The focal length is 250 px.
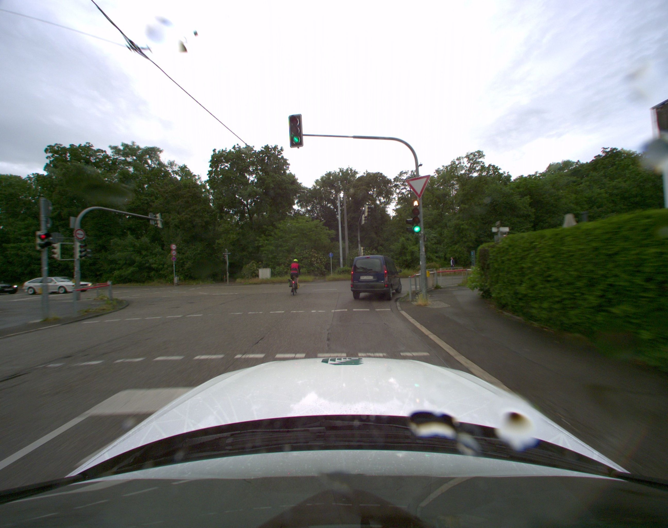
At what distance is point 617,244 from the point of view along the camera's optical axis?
3389mm

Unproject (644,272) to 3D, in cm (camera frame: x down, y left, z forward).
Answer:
(12, -377, 308)

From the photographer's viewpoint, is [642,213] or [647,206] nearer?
[642,213]

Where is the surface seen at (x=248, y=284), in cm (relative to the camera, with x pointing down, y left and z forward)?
(195, 814, 2264)

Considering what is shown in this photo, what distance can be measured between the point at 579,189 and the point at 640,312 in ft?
149

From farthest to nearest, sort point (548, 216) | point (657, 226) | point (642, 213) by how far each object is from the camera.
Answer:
point (548, 216), point (642, 213), point (657, 226)

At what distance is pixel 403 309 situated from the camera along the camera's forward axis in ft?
25.4

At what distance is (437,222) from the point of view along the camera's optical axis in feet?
135

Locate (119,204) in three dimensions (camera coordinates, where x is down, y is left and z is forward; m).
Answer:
(-7.54, 28.65, 32.64)

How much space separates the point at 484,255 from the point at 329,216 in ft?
202

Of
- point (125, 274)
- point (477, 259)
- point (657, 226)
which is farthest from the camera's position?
point (125, 274)

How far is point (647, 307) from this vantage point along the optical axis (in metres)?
3.11

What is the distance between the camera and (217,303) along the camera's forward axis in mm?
10752

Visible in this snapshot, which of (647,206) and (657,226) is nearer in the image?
(657,226)

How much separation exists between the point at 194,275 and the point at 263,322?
29.0 m

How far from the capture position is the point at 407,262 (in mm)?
30781

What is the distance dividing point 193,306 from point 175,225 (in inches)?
1118

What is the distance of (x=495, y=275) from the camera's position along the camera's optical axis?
648cm

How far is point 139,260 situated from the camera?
97.6 ft

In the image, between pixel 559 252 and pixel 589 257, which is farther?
pixel 559 252

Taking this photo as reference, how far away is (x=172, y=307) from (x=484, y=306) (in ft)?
38.5

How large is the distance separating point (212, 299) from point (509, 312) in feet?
40.2

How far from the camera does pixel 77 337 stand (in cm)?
612
